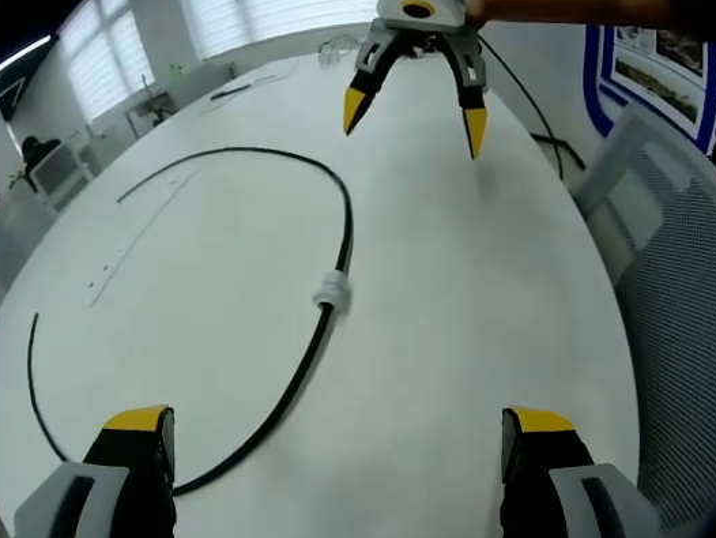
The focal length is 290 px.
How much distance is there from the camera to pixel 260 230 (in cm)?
29.1

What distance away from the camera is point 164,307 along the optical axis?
0.772 feet

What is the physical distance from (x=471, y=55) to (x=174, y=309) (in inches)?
14.70

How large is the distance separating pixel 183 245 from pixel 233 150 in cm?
25.7

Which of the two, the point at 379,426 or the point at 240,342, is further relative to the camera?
the point at 240,342

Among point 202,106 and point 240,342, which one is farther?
point 202,106

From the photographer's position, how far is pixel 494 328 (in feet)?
0.629

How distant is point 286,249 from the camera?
0.874 feet

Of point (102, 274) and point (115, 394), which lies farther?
point (102, 274)

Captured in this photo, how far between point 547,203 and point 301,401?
1.075 ft

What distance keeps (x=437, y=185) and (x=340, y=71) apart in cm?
85.8

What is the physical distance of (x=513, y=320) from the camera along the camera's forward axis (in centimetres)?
19.3

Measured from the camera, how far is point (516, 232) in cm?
25.4

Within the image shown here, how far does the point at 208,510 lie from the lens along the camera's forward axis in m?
0.118

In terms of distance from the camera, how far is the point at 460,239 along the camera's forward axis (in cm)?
25.3

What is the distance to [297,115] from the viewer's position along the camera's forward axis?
547 mm

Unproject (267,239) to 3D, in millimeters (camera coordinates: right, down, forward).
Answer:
(-91, -31, 281)

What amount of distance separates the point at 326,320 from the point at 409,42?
0.882 ft

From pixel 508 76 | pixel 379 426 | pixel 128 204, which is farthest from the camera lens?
pixel 508 76

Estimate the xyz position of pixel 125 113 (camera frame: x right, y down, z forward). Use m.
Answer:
(-2.544, -1.814, 2.082)

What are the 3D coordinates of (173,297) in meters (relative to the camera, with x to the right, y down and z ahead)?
(-0.182, 0.027, 0.242)

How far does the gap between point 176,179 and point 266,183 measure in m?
0.227

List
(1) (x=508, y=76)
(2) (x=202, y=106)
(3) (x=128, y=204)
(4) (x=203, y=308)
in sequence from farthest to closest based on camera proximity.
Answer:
(1) (x=508, y=76), (2) (x=202, y=106), (3) (x=128, y=204), (4) (x=203, y=308)
